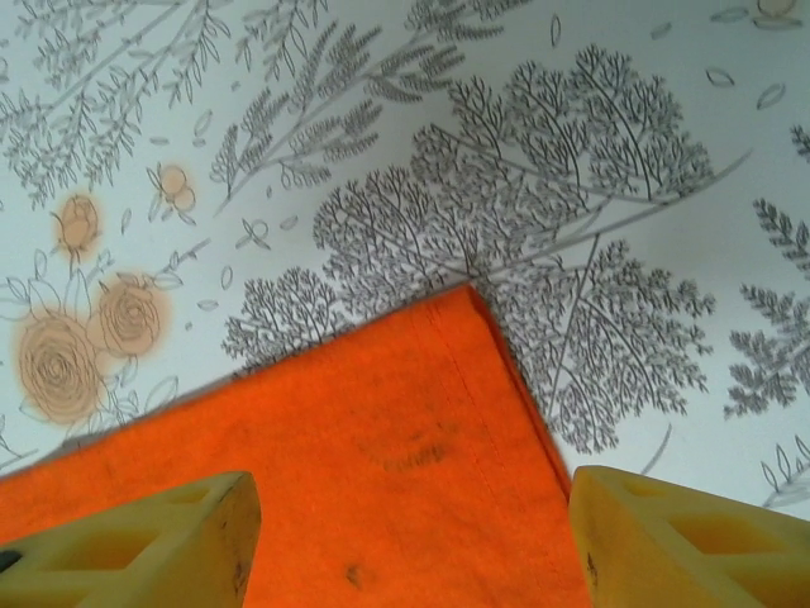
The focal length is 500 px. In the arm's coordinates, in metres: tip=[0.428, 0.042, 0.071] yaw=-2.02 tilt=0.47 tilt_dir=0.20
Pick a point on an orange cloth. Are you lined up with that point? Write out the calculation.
Orange cloth: at (395, 446)
Where the gripper would land: (465, 412)
Error right in the picture ~ -0.023 m
Error up in the picture ~ -0.012 m
Picture right, in the arm's axes = (cos(yaw), sin(yaw)) = (cos(-2.02), sin(-2.02)) = (-0.434, -0.901)
Picture up, in the arm's axes = (-sin(yaw), cos(yaw)) = (0.901, -0.434)
Move = error right * picture right + error up * picture up = -0.023 * (-0.434, -0.901) + (-0.012) * (0.901, -0.434) = (-0.001, 0.026) m
New position = tip + move = (0.428, 0.042) + (-0.001, 0.026) = (0.427, 0.068) m
Distance to move = sqrt((-0.001)**2 + 0.026**2) = 0.026 m
Lined up (within 0.02 m)? 0.026 >= 0.02, so no
